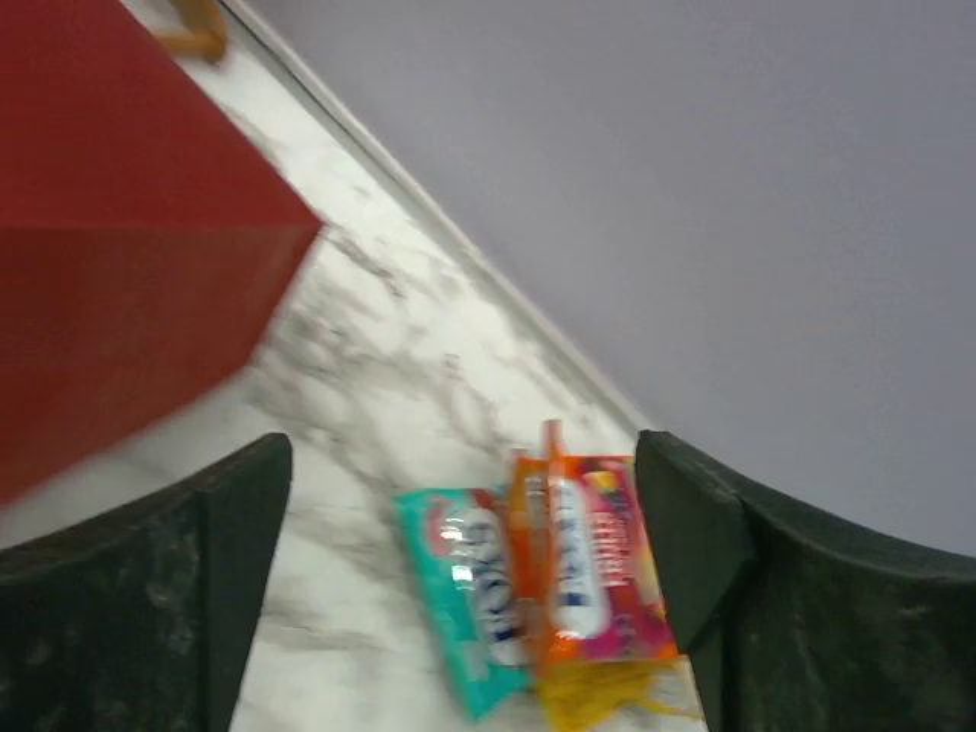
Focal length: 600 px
Q: Nudging the orange packet at (587, 572) sideways with fingers on its left side in the camera's view: toward the gripper or away from the gripper?
A: away from the gripper
Q: If the orange packet at (587, 572) were removed, would the number of items to the left of the gripper, from the camera's view, go down?
A: no
